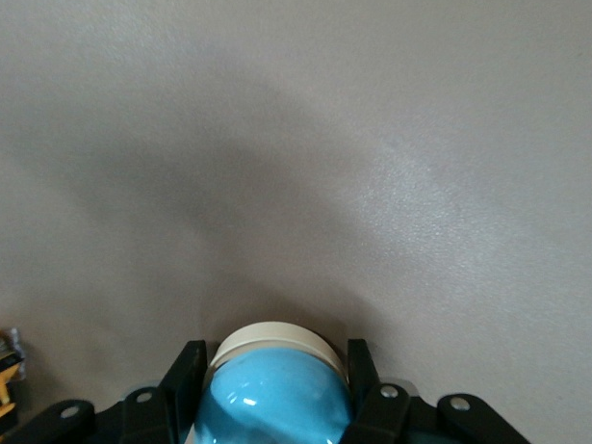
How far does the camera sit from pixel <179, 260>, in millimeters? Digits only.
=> 152
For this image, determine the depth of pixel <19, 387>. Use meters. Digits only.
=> 0.161
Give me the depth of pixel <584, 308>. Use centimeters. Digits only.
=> 14.8
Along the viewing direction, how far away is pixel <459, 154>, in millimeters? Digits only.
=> 143
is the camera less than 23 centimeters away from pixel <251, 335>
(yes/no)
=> yes
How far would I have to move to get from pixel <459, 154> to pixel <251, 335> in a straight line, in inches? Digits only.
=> 4.2
